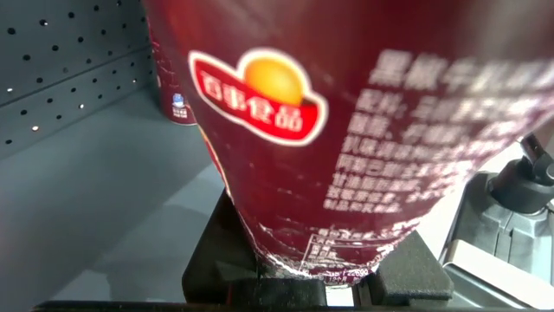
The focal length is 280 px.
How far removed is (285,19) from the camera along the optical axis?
30 mm

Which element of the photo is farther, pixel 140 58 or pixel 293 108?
pixel 140 58

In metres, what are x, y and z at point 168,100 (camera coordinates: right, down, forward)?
(-0.125, -0.067, 0.327)

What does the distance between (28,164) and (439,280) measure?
34.3 centimetres

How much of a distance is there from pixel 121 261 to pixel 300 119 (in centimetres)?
26.2

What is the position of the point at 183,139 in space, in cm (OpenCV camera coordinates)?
(-11.3, -2.3, 34.4)

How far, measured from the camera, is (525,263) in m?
0.402

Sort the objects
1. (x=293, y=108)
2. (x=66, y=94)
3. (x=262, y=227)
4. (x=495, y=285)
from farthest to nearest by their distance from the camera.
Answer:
(x=495, y=285) → (x=66, y=94) → (x=262, y=227) → (x=293, y=108)

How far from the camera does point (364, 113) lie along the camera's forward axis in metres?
0.034

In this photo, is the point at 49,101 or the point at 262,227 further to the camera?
the point at 49,101

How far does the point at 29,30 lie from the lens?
0.756 feet

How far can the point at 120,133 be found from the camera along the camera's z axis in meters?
0.322

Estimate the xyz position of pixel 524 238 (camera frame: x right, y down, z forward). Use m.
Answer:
(0.381, 0.122, 0.430)

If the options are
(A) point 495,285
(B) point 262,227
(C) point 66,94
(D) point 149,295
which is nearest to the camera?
(B) point 262,227

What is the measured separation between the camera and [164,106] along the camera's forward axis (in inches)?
13.28

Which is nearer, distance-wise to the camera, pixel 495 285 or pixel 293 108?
pixel 293 108

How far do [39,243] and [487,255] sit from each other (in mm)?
539

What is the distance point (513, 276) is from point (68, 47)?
1.974 ft

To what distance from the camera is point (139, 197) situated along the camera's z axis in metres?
0.282

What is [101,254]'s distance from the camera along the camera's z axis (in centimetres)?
23.9

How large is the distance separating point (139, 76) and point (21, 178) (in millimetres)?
170

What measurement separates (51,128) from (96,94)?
0.191 feet

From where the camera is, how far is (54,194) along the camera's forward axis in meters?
0.259
